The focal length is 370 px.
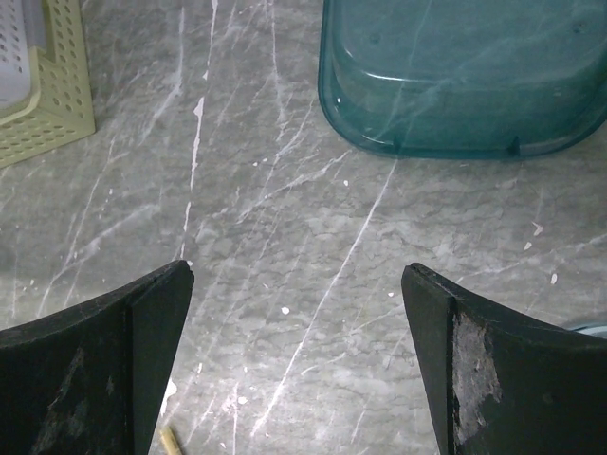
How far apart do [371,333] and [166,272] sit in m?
0.240

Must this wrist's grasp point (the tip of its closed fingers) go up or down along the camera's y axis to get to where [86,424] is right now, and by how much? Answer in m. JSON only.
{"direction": "down", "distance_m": 0.025}

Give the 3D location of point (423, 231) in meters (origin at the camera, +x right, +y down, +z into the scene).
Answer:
(0.098, 0.006, 0.325)

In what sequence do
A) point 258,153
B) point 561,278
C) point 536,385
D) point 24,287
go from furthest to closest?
point 24,287 > point 258,153 > point 561,278 > point 536,385

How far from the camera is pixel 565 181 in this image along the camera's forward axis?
30.1 cm

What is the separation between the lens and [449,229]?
32.0 cm

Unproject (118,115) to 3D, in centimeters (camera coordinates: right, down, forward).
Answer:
(-21.9, -12.5, 42.0)

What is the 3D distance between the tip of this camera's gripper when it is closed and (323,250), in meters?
0.196

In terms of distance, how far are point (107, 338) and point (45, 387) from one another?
0.067ft

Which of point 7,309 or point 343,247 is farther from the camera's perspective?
point 7,309

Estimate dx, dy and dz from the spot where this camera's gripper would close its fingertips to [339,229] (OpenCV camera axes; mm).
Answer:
(29, -12, 194)

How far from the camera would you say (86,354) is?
76 mm

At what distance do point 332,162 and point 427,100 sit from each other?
0.333 feet

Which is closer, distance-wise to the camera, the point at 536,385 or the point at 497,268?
the point at 536,385

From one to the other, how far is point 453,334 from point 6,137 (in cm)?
46.8

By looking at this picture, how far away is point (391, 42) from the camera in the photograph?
349mm

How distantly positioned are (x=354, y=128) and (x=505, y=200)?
14.7 centimetres

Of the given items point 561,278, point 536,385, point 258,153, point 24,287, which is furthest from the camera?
point 24,287

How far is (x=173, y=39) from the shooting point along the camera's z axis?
412mm

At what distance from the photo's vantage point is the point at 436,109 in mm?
333

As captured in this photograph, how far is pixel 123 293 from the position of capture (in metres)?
0.103

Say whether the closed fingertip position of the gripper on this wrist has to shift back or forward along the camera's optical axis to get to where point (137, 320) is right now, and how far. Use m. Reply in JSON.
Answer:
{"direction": "back", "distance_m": 0.051}

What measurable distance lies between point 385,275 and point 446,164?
11.1 centimetres

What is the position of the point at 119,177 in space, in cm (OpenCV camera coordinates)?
(-21.1, -5.2, 41.1)

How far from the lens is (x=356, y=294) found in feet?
1.095

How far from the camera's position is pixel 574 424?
6.1 centimetres

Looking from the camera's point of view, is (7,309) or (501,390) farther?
(7,309)
